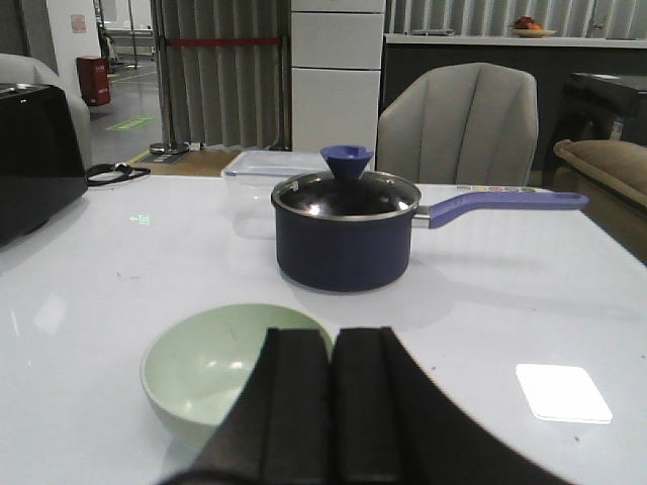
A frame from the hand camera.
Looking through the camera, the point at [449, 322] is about 49.9 cm away.
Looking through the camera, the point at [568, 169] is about 163.3 cm away.
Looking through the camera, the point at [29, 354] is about 44.0 cm away.
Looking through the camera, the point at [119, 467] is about 33.2 cm away.
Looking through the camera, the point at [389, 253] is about 54.1 cm away.
